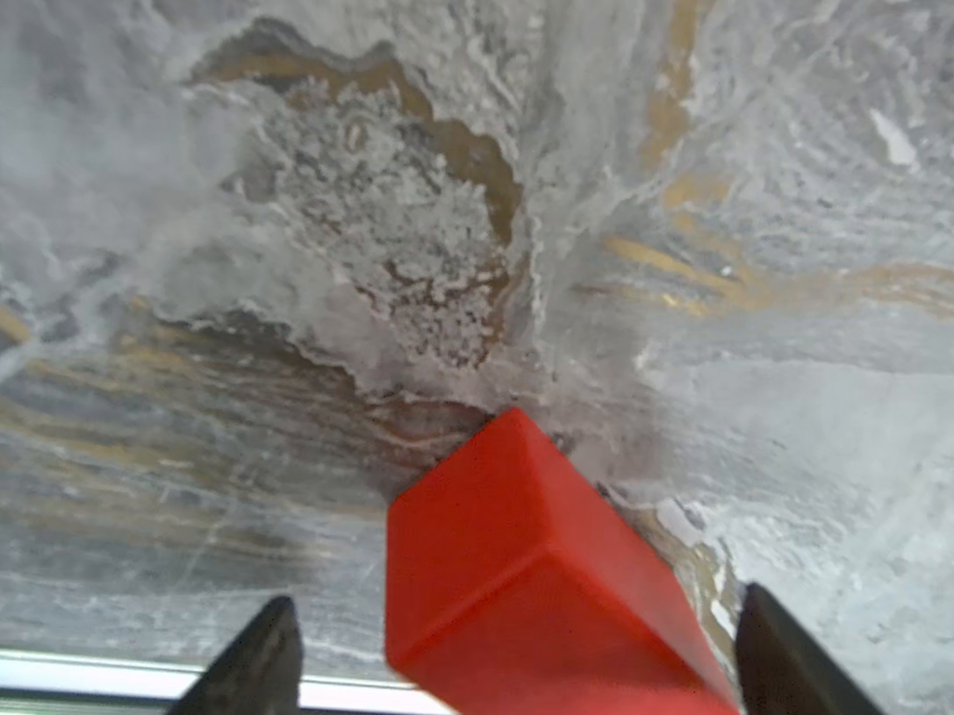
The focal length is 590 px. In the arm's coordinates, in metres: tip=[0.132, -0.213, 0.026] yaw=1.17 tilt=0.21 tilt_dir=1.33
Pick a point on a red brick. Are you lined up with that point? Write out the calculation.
Red brick: pixel (512, 562)
Going straight down, the gripper lands at: (518, 613)
Gap right in the picture ≈ -0.003 m
Gap up in the picture ≈ 0.024 m
Picture right, in the arm's axes = (cos(yaw), sin(yaw)) = (cos(1.17), sin(1.17)) = (0.390, 0.921)
Picture up, in the arm's axes = (-sin(yaw), cos(yaw)) = (-0.921, 0.390)
Move = gap right × picture right + gap up × picture up = -0.003 × (0.390, 0.921) + 0.024 × (-0.921, 0.390) = (-0.023, 0.007) m
New position = tip + move = (0.132, -0.213) + (-0.023, 0.007) = (0.109, -0.206) m
Length of the move = √((-0.023)² + 0.007²) = 0.024 m
Lined up (within 0.02 m)? 0.024 ≥ 0.02, so no
